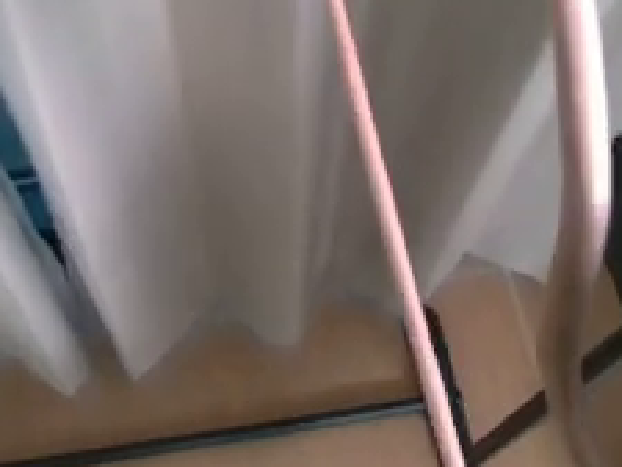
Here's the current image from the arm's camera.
Prompt: What is the depth value of point (158,1)? Give it in centimetres. Roughly is fine.
Response: 56

Prompt: What is the depth value of point (117,136)? Give it in centimetres. Roughly is fine.
Response: 65

Prompt: What is the depth value of point (501,410)? Give it in centimetres. Roughly is fine.
Response: 116

Prompt: What is the depth value of point (150,192)? Give it in centimetres. Roughly is fine.
Response: 75

Prompt: What is the depth value of point (81,319)? Give it in centimetres. Roughly is fine.
Response: 100

